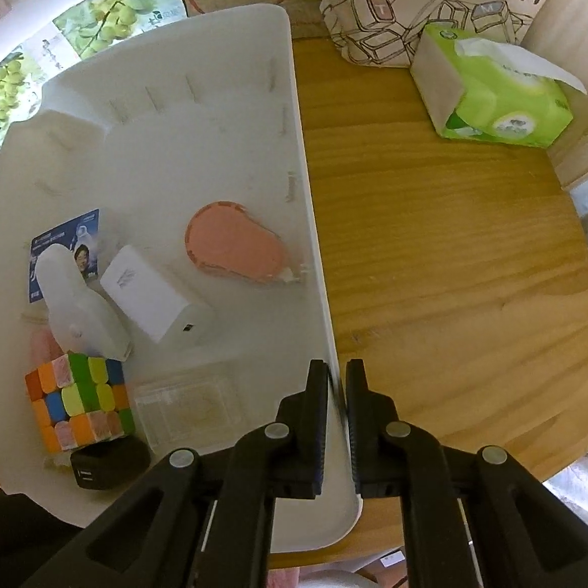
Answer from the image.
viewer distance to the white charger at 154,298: 5.5 inches
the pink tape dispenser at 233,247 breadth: 1.6 inches
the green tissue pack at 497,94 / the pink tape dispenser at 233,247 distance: 8.7 inches
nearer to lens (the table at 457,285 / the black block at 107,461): the black block
